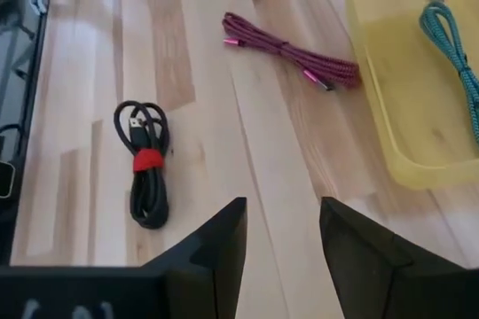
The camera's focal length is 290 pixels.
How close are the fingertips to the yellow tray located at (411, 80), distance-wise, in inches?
8 inches

